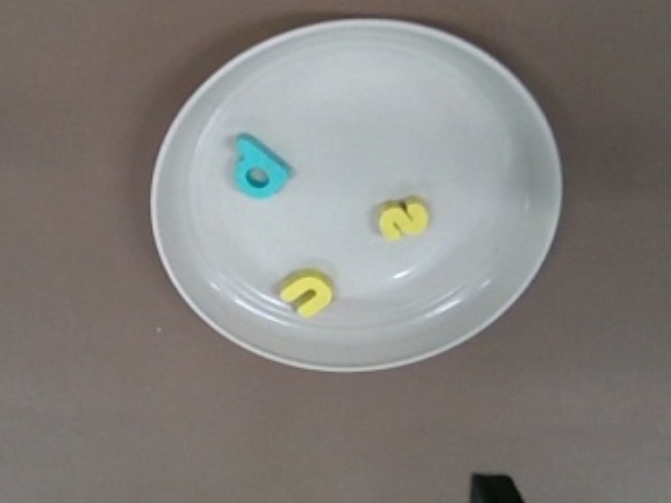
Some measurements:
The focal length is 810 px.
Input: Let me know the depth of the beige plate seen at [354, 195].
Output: Approximately 41.1 cm.
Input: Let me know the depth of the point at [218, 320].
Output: Approximately 43.2 cm.
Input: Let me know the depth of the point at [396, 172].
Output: Approximately 40.4 cm.
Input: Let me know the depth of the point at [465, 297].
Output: Approximately 43.7 cm.
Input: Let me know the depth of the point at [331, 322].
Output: Approximately 45.0 cm.
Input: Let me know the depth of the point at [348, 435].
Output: Approximately 51.3 cm.
